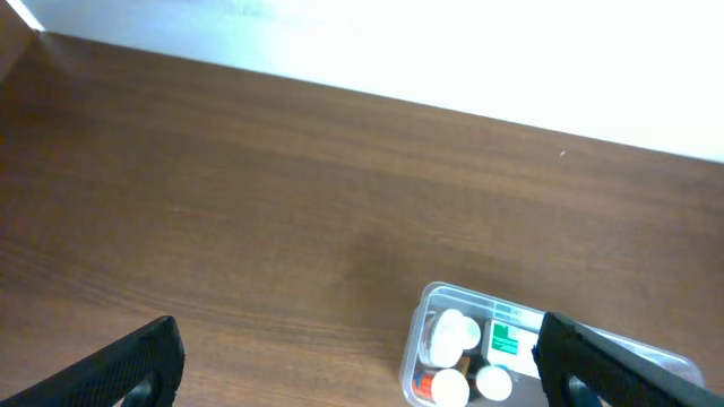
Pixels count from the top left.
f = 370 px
Relative to the camera, the point at (385, 166) is deeper than the point at (127, 308) by 120mm.
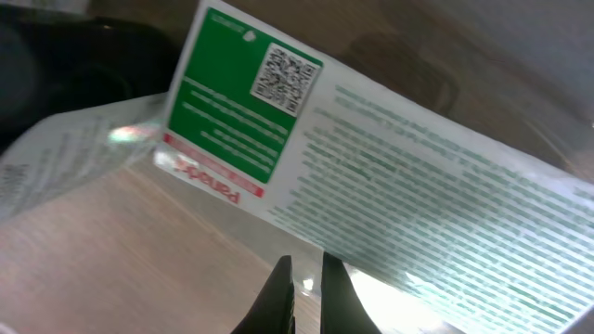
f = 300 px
Relative to the camera, the point at (23, 309) is deeper than the point at (164, 314) by 28mm.
